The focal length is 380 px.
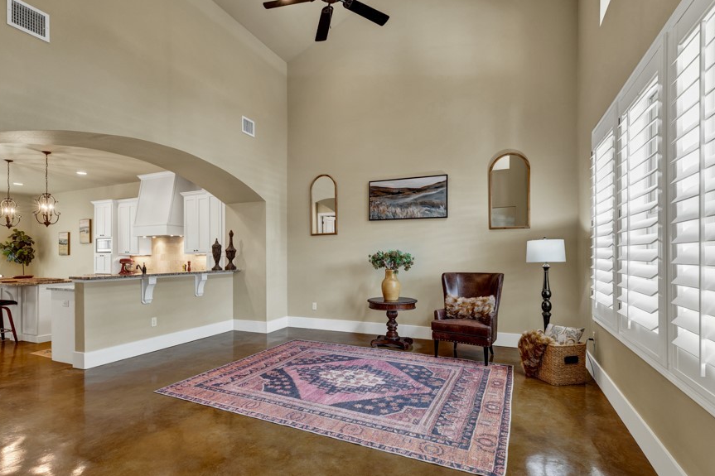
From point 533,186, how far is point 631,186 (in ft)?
7.42

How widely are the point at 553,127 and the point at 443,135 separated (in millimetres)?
1375

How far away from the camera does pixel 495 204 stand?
17.3 ft

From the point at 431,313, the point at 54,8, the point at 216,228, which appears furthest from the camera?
the point at 216,228

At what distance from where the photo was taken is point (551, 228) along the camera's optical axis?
16.4ft

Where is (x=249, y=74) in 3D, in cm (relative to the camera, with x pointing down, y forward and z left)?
(-248, 584, 164)

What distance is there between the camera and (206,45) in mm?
5100

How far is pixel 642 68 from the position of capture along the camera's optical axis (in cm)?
248

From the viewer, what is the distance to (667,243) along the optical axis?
2.06 metres

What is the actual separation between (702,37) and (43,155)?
837 centimetres

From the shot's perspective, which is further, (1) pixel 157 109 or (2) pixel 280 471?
(1) pixel 157 109

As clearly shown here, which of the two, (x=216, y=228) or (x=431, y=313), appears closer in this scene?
(x=431, y=313)

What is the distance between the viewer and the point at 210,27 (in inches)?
203

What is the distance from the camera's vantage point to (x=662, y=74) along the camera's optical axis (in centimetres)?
217

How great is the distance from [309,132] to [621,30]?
443 centimetres

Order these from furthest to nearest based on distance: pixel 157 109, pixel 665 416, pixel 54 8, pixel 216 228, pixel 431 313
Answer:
pixel 216 228 > pixel 431 313 > pixel 157 109 > pixel 54 8 > pixel 665 416

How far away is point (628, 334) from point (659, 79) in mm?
1658

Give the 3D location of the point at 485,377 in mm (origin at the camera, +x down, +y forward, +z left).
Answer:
(1401, 3806, -1266)

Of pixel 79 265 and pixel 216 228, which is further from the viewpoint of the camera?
pixel 79 265

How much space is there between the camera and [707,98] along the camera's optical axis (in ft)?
5.62

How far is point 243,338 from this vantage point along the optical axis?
18.4 feet

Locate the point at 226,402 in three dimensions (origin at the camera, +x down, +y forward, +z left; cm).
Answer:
(139, 312, 110)

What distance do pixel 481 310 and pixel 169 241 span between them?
21.8ft
